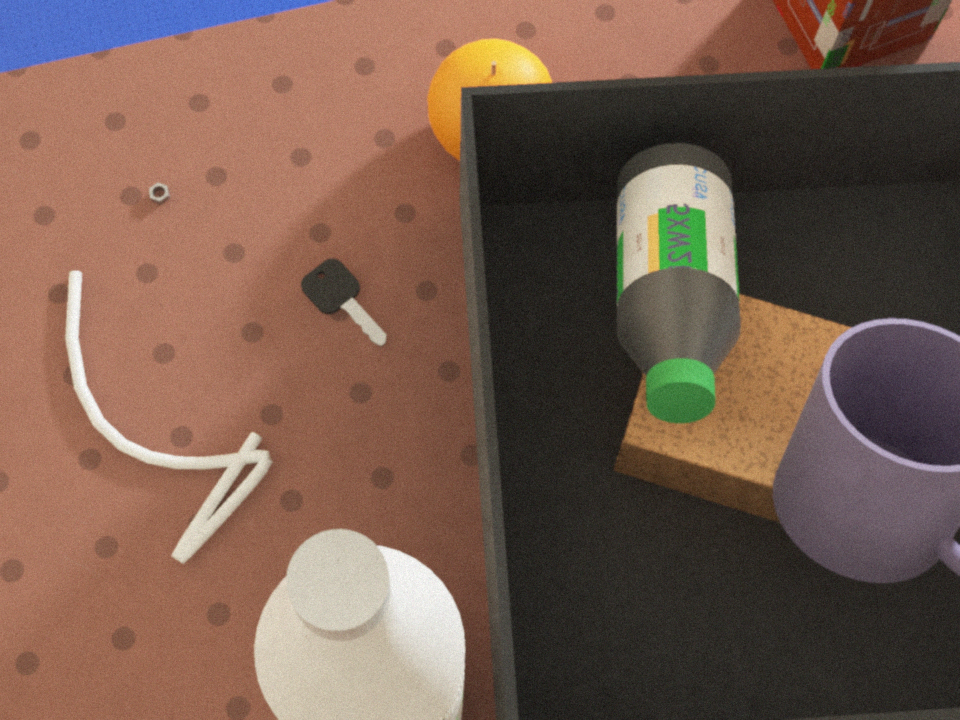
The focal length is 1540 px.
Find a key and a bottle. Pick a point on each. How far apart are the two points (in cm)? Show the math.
Key: pixel (339, 296), depth ≈ 80.1 cm
Bottle: pixel (360, 636), depth ≈ 45.9 cm
Gap across the image ≈ 12.2 cm
Depth gap = 80.1 - 45.9 = 34.2 cm
Total distance = √(gap across the image² + depth gap²) = √(12.2² + 34.2²) = 36.3 cm
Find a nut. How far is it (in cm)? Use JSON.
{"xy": [155, 190], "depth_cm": 82.2}
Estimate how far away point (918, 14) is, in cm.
82.8
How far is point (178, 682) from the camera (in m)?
0.734
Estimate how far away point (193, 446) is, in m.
0.775
